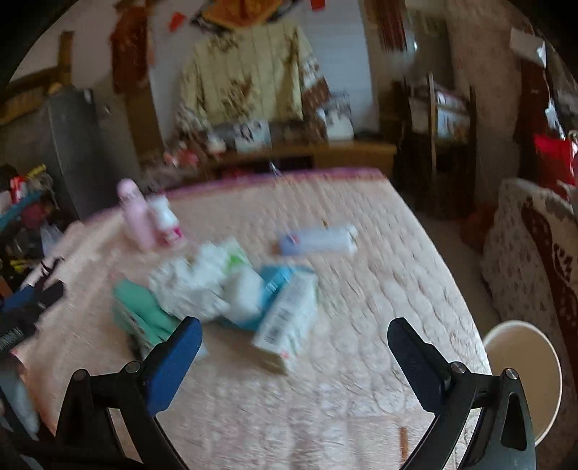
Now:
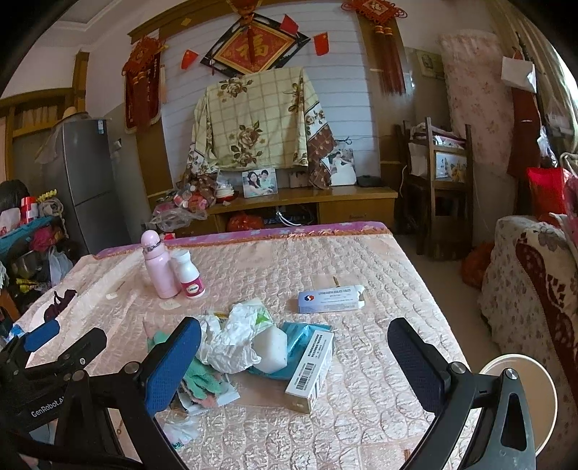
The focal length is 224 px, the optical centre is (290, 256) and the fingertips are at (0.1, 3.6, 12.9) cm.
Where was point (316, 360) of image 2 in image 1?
[293, 307]
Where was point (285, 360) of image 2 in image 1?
[260, 309]
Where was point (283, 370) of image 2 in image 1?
[258, 321]
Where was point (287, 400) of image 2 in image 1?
[256, 355]
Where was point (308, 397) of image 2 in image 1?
[279, 353]
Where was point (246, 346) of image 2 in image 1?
[212, 290]
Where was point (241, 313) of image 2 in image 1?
[212, 255]
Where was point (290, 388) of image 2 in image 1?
[257, 339]
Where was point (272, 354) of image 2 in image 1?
[243, 301]
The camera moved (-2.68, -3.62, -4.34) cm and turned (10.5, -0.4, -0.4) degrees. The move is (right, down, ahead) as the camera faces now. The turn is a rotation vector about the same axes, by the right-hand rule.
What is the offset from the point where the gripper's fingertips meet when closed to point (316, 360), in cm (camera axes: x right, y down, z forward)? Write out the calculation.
In image 1: (293, 307)
Lens distortion: too large to triangulate
Estimated depth ≈ 25.8 cm
Right of the camera ≈ 3.2 cm
Down from the camera ≈ 13.0 cm
Offset = (right, down, depth) - fingertips = (3.2, 13.0, 25.8) - (0.1, 3.6, 12.9) = (3.1, 9.4, 12.9) cm
Would the fingertips close on that exact spot? no
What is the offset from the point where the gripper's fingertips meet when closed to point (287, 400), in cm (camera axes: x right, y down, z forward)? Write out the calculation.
In image 1: (256, 355)
Lens distortion: significant, but it mostly cancels in the depth
With the camera's turn undone = (256, 355) rotated by (-10.5, 0.4, 0.4) degrees = (253, 409)
Shift in x = 253 - 287 = -34 px
Pixels from centre = 253 - 290 = -37 px
Depth = (focal length × move right - pixels from centre × move ahead) / shift = (224 × (-2.68) - (-37) × (-4.34)) / (-34) = (-600.32 - 160.58) / (-34) = -760.9 / (-34) = 22.4 cm
Right of the camera ≈ -0.4 cm
Down from the camera ≈ 16.9 cm
Offset = (right, down, depth) - fingertips = (-0.4, 16.9, 22.4) - (0.1, 3.6, 12.9) = (-0.5, 13.3, 9.5) cm
Would the fingertips close on that exact spot? no
